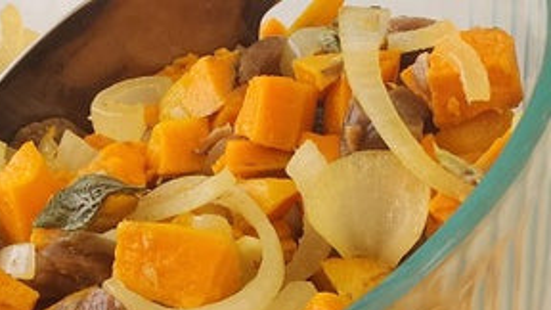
measured depth of the green herb leaf @ (81, 201) (mm)	423
the spot at (484, 219) z-depth (mm)	349
the spot at (481, 297) ↔ the green herb leaf @ (81, 201) distance (mm)	93
the spot at (251, 165) camera depth (mm)	429
the spot at (370, 263) camera distance (mm)	400
spatial distance the spot at (370, 263) to the spot at (251, 165) (mm)	42
